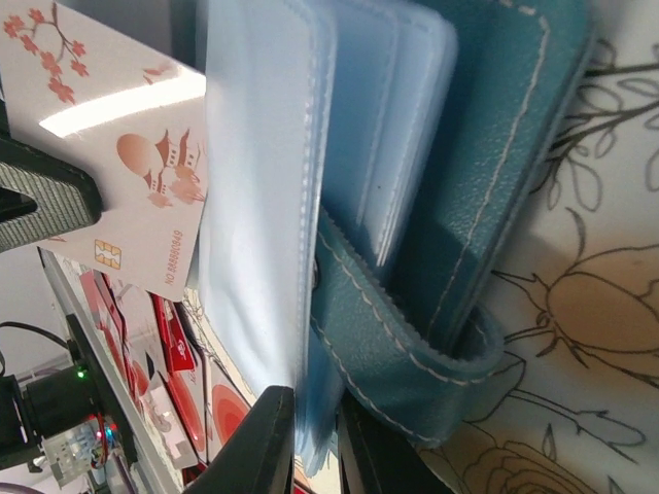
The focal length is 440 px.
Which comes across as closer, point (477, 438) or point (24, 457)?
point (477, 438)

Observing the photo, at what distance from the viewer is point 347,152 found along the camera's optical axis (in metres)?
0.066

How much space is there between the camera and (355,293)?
0.068 meters

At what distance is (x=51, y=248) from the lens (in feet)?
0.459

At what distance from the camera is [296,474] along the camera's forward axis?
138 millimetres

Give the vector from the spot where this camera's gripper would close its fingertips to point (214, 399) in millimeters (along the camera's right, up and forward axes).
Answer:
(-46, -28, 85)

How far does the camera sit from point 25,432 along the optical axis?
1.359 ft

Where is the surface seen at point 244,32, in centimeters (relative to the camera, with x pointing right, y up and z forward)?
(-1.4, 3.6, 7.4)

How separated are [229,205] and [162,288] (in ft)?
0.199

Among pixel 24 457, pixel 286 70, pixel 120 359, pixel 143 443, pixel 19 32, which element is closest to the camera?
pixel 286 70

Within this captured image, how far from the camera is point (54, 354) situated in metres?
0.756

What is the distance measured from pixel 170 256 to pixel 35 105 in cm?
5.2

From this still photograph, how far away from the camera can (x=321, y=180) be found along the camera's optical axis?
68mm

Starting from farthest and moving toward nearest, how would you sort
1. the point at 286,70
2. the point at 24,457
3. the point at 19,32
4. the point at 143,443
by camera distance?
the point at 24,457
the point at 143,443
the point at 19,32
the point at 286,70

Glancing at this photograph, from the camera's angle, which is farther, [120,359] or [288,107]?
[120,359]

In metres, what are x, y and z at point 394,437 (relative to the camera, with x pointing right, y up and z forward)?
(0.010, -0.029, 0.068)

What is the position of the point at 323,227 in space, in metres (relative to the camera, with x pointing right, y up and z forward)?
(-0.001, 0.003, 0.071)

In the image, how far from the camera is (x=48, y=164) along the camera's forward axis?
0.113 m

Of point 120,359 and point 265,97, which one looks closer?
point 265,97

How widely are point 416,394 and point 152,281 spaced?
103mm

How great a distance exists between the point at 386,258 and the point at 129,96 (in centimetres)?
7.2

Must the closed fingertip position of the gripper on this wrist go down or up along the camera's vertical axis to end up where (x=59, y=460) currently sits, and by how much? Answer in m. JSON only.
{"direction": "down", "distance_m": 0.265}

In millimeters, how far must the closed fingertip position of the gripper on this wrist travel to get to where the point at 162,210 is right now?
68

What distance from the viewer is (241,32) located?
0.075 meters

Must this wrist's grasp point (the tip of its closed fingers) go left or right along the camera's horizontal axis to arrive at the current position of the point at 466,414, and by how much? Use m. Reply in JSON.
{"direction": "right", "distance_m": 0.024}

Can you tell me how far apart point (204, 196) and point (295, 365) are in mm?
50
